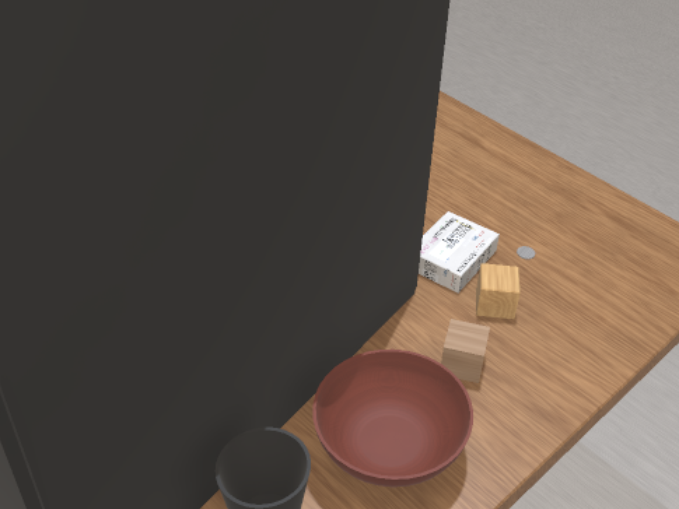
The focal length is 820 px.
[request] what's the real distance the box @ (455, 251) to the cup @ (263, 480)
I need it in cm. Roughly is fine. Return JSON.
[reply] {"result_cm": 36}
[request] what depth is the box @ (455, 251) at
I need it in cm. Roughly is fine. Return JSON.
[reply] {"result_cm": 95}
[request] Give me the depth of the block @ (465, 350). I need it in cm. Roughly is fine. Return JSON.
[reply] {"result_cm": 81}
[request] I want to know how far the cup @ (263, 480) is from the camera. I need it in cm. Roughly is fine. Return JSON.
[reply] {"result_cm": 72}
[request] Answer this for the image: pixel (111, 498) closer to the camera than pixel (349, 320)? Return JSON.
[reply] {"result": true}
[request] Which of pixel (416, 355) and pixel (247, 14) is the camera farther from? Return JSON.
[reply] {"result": "pixel (416, 355)"}
